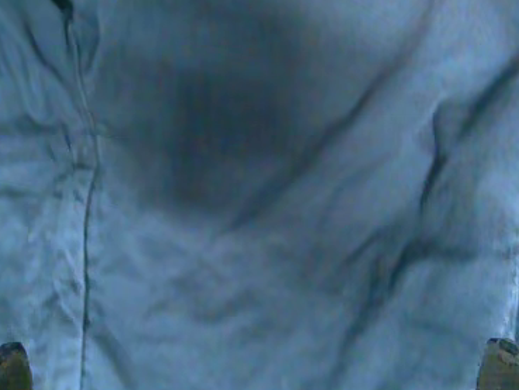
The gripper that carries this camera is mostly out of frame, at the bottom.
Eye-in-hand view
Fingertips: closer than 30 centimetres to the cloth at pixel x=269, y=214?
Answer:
Yes
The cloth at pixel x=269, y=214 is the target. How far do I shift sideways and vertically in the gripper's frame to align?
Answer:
Right: 1.0 centimetres, then down: 4.0 centimetres
